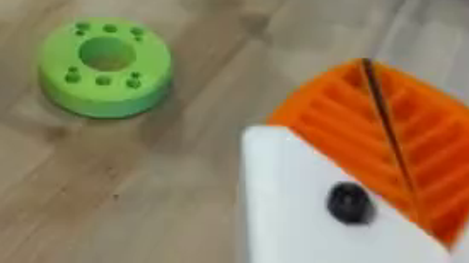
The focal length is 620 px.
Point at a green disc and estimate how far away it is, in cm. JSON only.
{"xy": [106, 58], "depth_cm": 43.1}
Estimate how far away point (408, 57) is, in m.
0.501
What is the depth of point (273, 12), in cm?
52.1
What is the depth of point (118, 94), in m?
0.385
